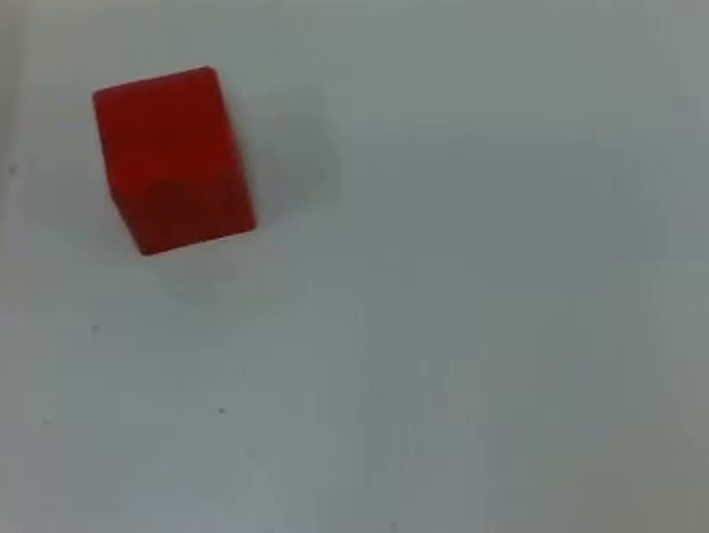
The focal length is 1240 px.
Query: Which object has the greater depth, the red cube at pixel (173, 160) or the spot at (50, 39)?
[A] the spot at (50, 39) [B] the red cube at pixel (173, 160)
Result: A
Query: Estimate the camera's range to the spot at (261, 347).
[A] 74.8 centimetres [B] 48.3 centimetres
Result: B
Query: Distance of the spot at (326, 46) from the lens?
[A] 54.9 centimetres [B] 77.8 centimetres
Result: A
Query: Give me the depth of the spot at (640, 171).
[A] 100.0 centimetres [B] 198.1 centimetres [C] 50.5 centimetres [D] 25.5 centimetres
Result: C
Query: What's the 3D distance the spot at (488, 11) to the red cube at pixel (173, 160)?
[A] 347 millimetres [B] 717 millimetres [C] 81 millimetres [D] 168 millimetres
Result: D
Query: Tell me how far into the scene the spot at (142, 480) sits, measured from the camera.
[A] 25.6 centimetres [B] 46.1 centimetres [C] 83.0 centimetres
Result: B
